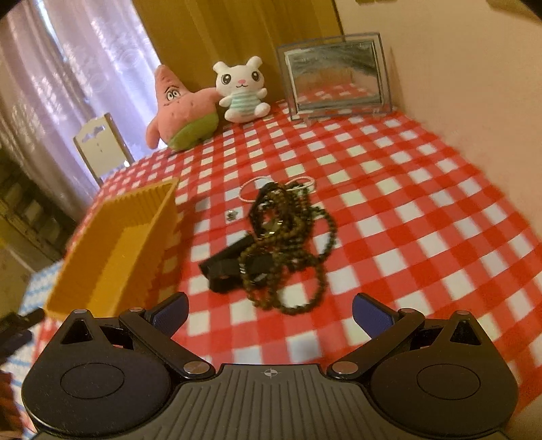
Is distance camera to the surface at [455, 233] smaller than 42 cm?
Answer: yes
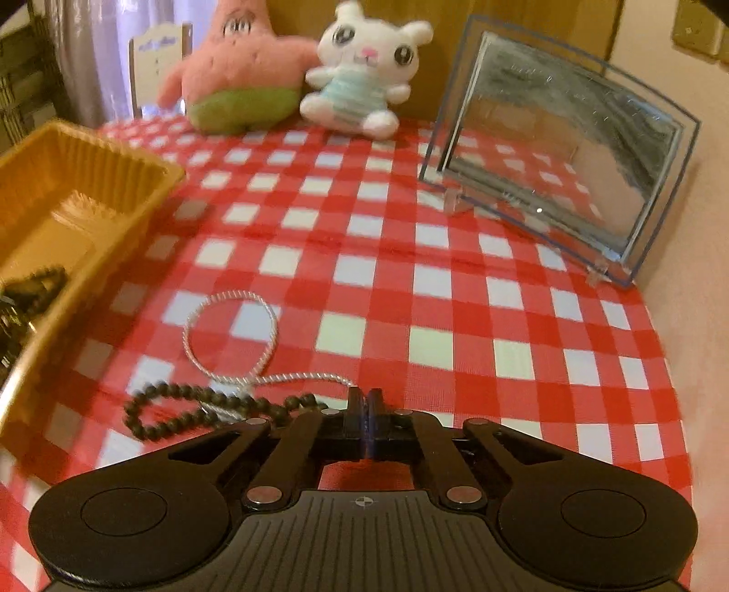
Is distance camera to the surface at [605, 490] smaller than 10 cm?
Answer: yes
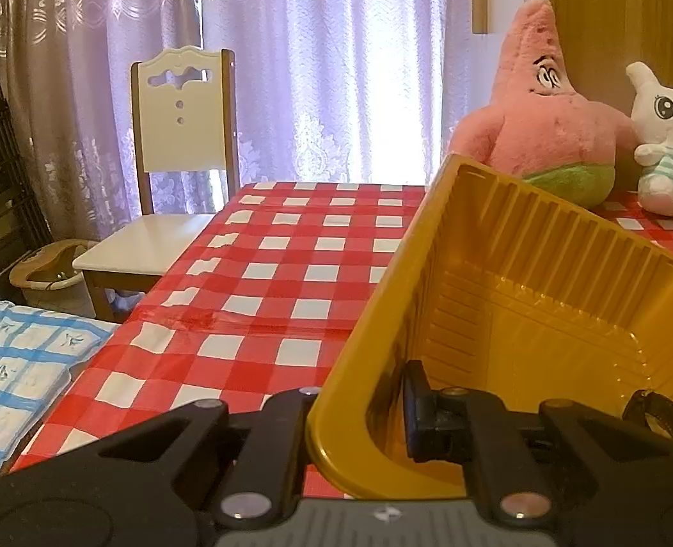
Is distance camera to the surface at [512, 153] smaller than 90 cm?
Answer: yes
